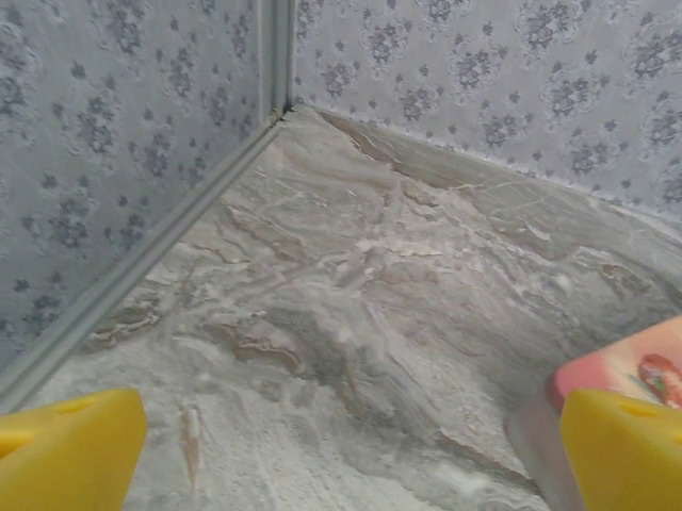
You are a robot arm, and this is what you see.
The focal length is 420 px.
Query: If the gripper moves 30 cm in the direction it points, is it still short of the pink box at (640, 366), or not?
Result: no
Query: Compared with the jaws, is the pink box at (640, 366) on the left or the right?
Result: right
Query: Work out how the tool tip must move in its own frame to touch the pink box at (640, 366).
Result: 18.6 cm right, 10.7 cm down, 14.2 cm forward
